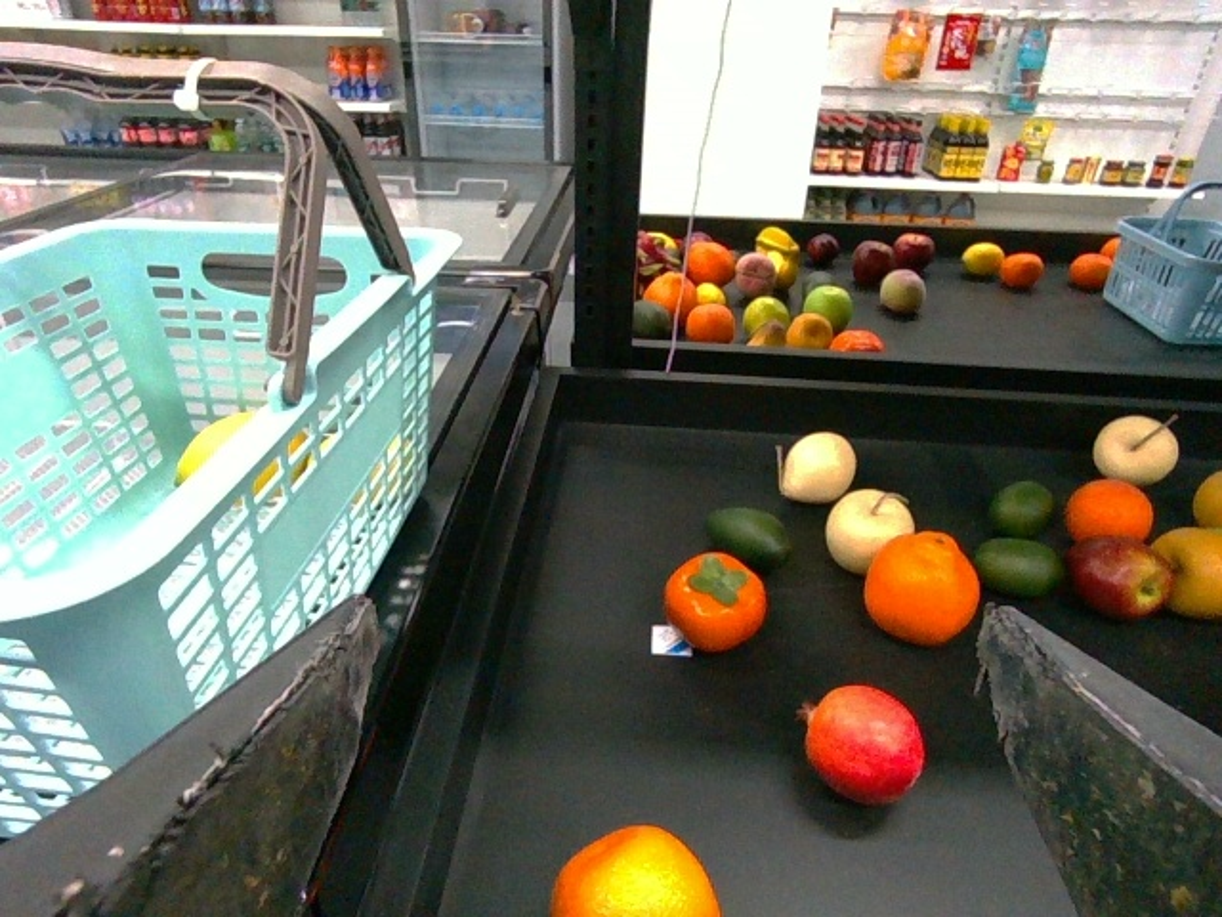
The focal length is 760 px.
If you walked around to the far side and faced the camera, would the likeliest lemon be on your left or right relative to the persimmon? left
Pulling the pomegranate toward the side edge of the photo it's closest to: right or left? right
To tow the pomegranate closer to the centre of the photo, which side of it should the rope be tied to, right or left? left
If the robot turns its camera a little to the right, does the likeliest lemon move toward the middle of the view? yes
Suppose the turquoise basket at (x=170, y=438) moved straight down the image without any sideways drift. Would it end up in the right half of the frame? no
